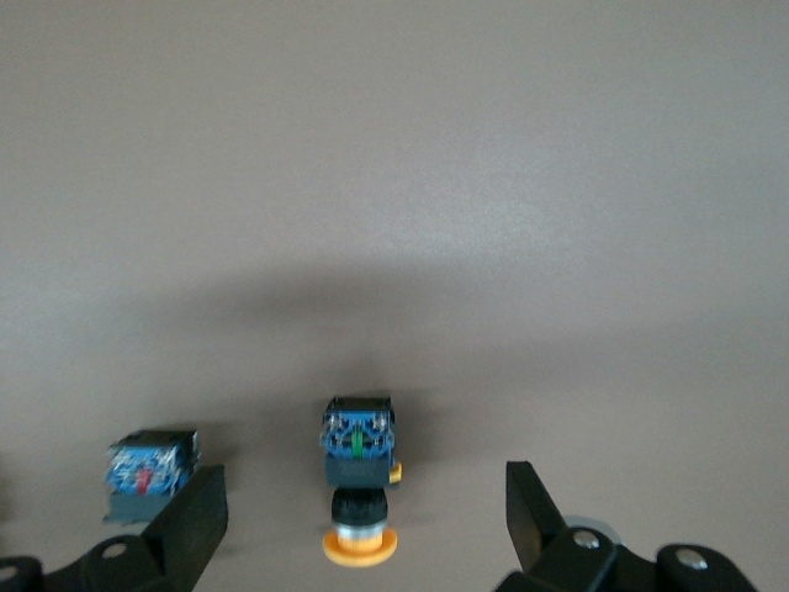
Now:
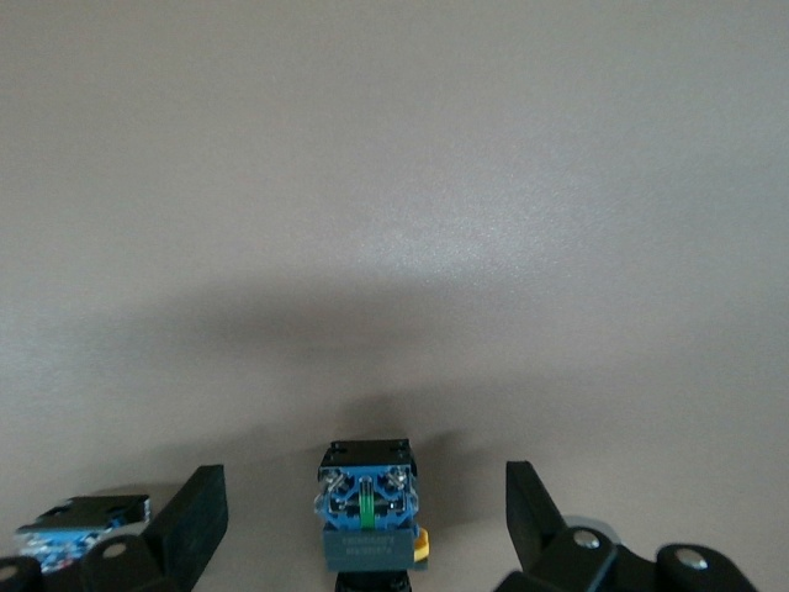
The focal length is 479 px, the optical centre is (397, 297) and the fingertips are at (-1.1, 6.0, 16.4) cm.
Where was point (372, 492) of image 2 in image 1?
[361, 432]
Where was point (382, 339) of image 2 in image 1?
[376, 317]
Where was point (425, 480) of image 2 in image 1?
[402, 428]
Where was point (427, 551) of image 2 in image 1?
[399, 477]
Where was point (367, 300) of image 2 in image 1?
[367, 283]
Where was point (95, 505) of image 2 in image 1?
[158, 434]
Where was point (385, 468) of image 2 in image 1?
[371, 415]
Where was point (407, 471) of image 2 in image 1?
[387, 418]
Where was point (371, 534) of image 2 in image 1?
[359, 462]
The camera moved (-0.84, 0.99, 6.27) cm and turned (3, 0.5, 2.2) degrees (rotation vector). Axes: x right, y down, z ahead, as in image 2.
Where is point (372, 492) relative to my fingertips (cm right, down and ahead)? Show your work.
Match in image 1: (361, 432)
Lens distortion: small
Corrected for the turn = (361, 432) rotated by (-3, -0.5, -2.2) degrees = (362, 461)
Shift in y = 461 - 492 = -31 px
Pixels from centre = 461 - 297 = 164 px
Depth = (focal length * move down - pixels from centre * move ahead) / shift = (479 * 0.99 - 164 * 6.27) / (-31) = (474.21 - 1028.28) / (-31) = -554.07 / (-31) = 17.9 cm
Right of the camera = (x - centre x) * depth / focal length = (372 - 397) * 17.9 / 479 = -0.9 cm
Down from the camera = (y - centre y) * depth / focal length = (492 - 297) * 17.9 / 479 = 7.3 cm
From the fingertips = (right, down, depth) - fingertips = (-0.9, 7.3, 17.9) - (-1.1, 6.0, 16.4) = (0.2, 1.3, 1.5) cm
Would the fingertips close on that exact spot? maybe
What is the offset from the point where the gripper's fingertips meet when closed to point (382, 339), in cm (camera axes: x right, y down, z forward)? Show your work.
Match in image 1: (376, 317)
Lens distortion: small, but the point shifts too little to triangulate reliably
Depth: about 19.6 cm
Right of the camera = (x - centre x) * depth / focal length = (382 - 397) * 19.6 / 479 = -0.6 cm
Down from the camera = (y - centre y) * depth / focal length = (339 - 297) * 19.6 / 479 = 1.7 cm
From the fingertips = (right, down, depth) - fingertips = (-0.6, 1.7, 19.6) - (-1.1, 6.0, 16.4) = (0.5, -4.3, 3.2) cm
Would the fingertips close on that exact spot? no
